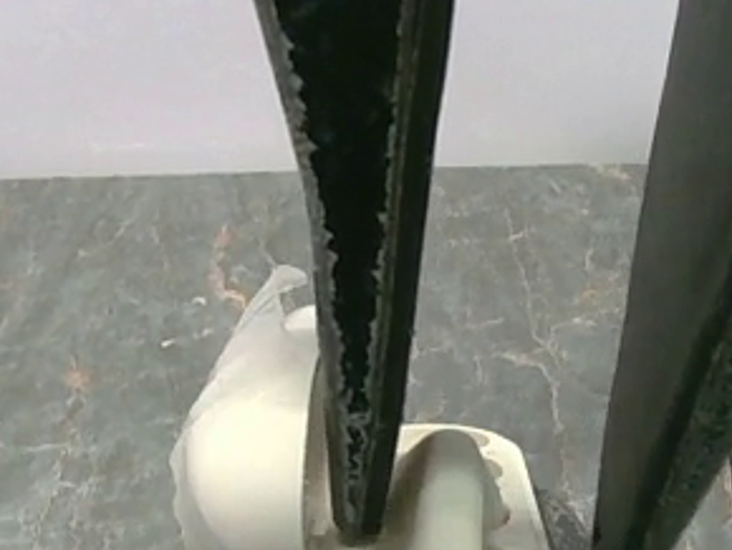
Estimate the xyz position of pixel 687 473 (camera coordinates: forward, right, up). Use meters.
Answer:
(0.087, 0.029, -0.018)

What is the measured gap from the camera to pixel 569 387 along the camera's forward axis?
1.701ft

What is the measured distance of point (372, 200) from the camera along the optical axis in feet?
0.25

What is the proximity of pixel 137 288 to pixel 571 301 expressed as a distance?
0.941 ft

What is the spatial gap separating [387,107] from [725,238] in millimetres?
28

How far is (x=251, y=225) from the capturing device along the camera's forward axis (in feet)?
2.39

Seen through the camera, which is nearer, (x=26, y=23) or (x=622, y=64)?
(x=622, y=64)

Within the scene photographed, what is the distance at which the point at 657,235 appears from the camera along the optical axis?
97mm

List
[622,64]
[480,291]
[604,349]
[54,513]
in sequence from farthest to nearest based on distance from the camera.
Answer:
1. [622,64]
2. [480,291]
3. [604,349]
4. [54,513]

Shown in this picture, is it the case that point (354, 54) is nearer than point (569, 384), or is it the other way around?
point (354, 54)

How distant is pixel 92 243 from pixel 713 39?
688mm

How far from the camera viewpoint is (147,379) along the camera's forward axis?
0.58 m

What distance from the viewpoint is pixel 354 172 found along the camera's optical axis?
75mm

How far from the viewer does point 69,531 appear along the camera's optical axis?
0.48m

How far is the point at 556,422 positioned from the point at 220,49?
1.458 feet

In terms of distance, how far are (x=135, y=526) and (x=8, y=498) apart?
0.252ft

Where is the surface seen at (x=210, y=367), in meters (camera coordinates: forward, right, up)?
(0.582, -0.089, -0.054)

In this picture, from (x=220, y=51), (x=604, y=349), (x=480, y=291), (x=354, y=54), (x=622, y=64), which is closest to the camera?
(x=354, y=54)

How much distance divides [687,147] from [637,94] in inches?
27.20

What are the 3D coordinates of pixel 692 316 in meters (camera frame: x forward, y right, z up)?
(0.081, 0.027, -0.003)

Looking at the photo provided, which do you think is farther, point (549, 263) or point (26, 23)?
point (26, 23)

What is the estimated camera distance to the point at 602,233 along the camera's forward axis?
65.2 centimetres

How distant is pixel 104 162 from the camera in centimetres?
87.6
